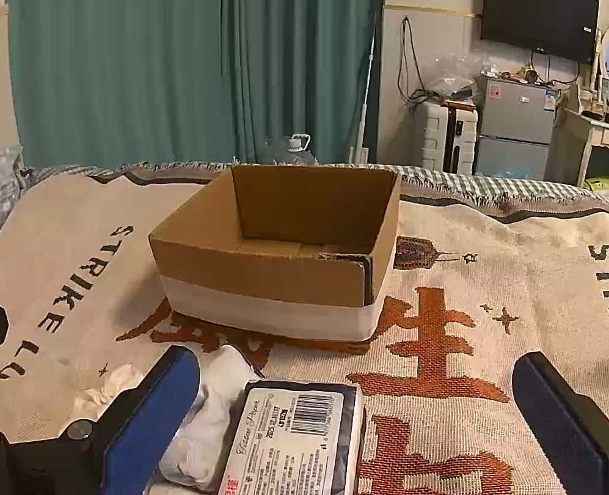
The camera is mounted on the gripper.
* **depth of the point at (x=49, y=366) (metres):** 0.35
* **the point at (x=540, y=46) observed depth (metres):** 1.60
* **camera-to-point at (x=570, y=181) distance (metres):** 1.70
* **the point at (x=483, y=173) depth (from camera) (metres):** 1.71
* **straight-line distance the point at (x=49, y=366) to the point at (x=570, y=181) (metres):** 2.28
